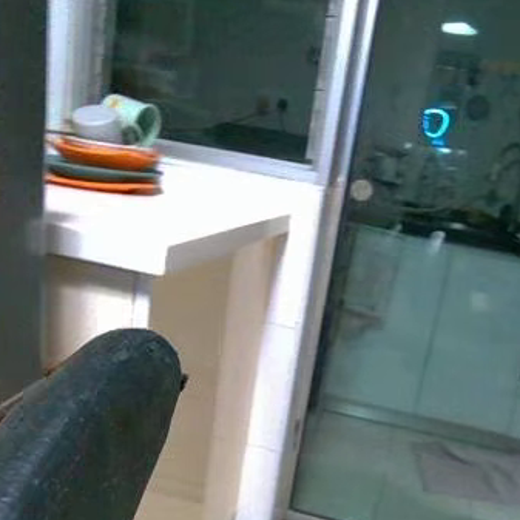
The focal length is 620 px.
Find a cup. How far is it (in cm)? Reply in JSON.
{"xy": [139, 118], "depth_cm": 97.0}
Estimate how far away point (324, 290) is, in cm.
118.2
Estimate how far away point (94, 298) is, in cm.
69.4
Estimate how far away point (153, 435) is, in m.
0.092
